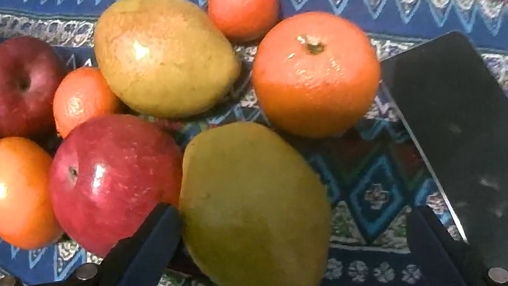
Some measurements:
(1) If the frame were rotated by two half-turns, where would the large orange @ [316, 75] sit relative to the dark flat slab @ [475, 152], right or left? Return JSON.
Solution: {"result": "left"}
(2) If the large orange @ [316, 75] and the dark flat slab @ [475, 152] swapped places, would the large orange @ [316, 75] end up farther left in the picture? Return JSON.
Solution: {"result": "no"}
